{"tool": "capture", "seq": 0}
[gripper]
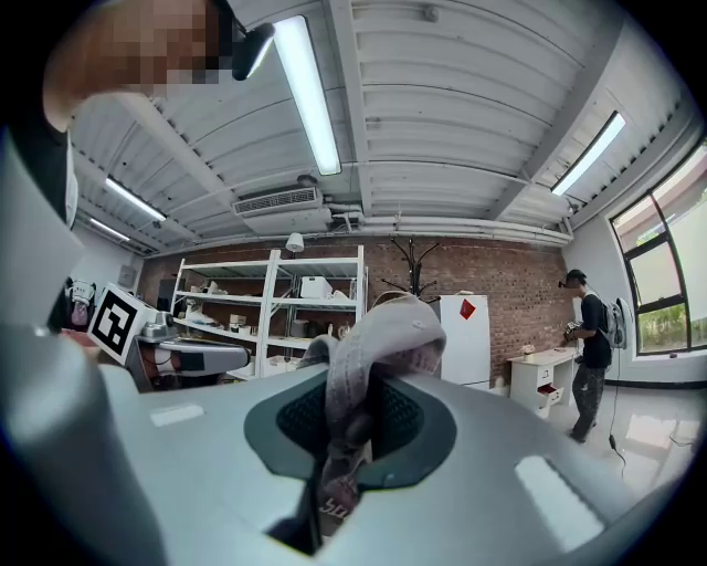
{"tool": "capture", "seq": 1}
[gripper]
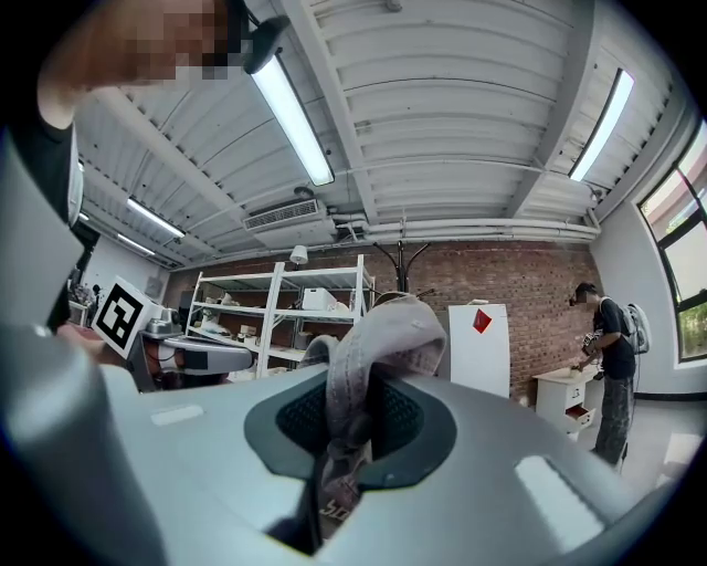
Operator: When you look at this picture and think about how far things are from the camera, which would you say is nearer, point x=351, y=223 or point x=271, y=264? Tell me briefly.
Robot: Point x=351, y=223, it seems.
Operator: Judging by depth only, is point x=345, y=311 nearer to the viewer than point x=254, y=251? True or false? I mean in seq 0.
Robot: true
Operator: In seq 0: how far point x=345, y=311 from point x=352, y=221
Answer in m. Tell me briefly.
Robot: About 1.29 m apart.
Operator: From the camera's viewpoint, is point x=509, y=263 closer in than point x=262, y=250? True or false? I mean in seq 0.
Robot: true
